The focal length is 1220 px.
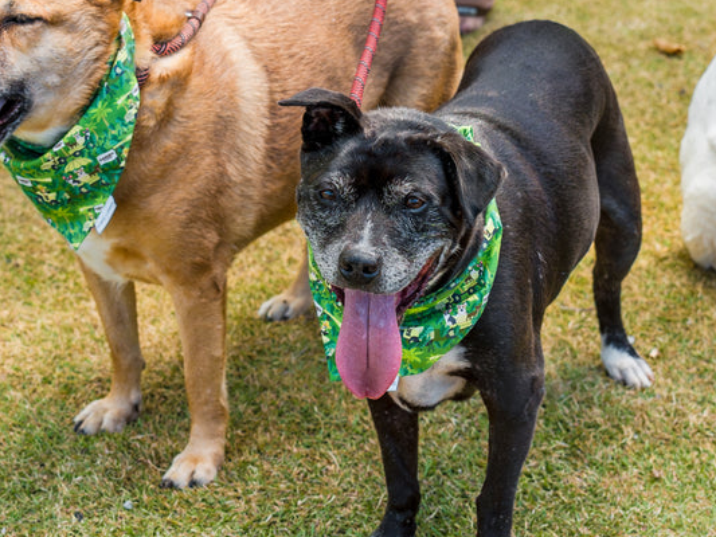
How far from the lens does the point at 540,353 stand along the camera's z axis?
116 inches

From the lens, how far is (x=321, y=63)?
11.3 ft

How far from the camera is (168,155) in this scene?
3.12 metres

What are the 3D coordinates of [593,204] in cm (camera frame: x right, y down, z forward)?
(60, -17, 321)

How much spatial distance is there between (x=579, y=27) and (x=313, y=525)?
3.14m

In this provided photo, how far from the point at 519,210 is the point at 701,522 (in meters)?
1.08

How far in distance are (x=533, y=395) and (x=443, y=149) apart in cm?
73

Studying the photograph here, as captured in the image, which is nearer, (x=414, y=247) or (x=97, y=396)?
(x=414, y=247)

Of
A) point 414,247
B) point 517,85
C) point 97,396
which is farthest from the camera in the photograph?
point 97,396

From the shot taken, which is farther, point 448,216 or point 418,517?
point 418,517

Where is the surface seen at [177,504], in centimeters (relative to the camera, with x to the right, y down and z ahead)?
(-50, 65, 339)

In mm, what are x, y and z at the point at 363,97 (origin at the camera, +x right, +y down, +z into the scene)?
(12, -475, 3360)

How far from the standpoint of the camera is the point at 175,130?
3.13 m

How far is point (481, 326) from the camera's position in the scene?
9.05 feet

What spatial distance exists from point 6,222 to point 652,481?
245 cm

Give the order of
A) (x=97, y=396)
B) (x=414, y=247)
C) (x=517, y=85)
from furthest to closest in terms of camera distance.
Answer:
(x=97, y=396), (x=517, y=85), (x=414, y=247)

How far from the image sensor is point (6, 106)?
2894 mm

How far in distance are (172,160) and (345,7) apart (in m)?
0.79

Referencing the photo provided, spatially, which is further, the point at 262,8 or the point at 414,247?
the point at 262,8

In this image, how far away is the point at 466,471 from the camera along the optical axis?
11.5 feet

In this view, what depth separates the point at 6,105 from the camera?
2.89 meters

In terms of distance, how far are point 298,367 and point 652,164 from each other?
180cm

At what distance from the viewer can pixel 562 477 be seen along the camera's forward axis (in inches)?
138
